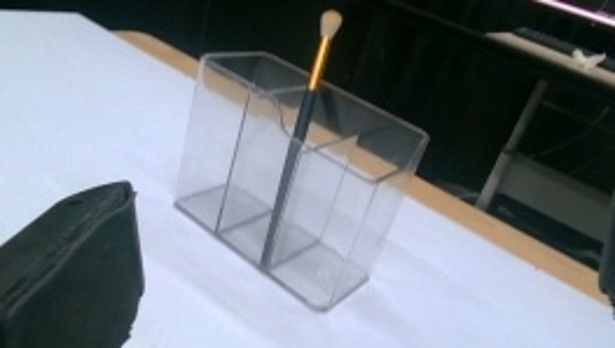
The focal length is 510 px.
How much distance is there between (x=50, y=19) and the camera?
1.927 feet

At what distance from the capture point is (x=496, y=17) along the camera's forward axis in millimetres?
1934

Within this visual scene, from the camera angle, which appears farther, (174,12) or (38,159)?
(174,12)

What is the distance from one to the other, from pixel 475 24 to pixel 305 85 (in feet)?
6.131

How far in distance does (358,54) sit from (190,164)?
141.4cm

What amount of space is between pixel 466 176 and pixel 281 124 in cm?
196.8

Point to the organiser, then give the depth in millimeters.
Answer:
(300, 174), 269 millimeters

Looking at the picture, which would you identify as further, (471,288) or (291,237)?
(471,288)

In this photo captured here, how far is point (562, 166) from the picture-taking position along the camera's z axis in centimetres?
177.0

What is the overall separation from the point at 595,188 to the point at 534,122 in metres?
0.303

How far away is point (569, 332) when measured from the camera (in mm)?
335

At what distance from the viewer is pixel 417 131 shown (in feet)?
0.922

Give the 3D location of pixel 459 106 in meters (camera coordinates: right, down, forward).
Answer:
(0.637, -0.283, 2.098)

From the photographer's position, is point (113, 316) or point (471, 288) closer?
point (113, 316)

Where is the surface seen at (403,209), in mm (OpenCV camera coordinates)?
(81, 30, 427)

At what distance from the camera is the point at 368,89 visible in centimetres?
174.1

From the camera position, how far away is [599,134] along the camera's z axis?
1663 mm

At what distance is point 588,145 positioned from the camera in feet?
5.577
